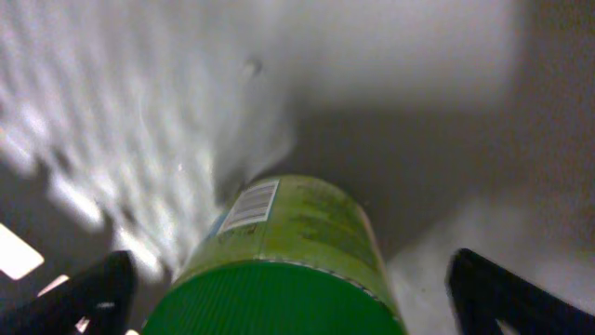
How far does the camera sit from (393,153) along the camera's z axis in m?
0.121

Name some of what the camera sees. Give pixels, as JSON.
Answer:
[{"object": "green-lidded jar", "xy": [287, 261]}, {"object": "basket floor", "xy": [418, 56]}]

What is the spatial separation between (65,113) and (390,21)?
138mm

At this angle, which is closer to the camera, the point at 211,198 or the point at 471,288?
the point at 471,288

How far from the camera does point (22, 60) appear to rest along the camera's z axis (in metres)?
0.123

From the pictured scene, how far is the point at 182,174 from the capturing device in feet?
0.439

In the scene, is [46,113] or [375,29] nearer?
[375,29]

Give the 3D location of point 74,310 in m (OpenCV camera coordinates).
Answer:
(-0.047, 0.031, 0.064)

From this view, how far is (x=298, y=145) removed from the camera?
12.4cm

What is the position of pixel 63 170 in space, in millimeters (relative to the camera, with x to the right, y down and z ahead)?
(-107, 2, 138)

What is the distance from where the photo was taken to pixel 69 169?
13.8 centimetres

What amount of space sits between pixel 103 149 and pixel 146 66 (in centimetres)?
4.4

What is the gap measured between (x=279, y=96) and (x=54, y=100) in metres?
0.098

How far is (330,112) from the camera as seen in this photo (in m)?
0.118

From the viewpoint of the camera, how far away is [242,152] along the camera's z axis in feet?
0.419

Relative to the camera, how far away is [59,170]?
139 millimetres

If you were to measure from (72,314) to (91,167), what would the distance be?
92 mm

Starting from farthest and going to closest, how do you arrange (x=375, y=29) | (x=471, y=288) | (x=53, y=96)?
1. (x=53, y=96)
2. (x=375, y=29)
3. (x=471, y=288)
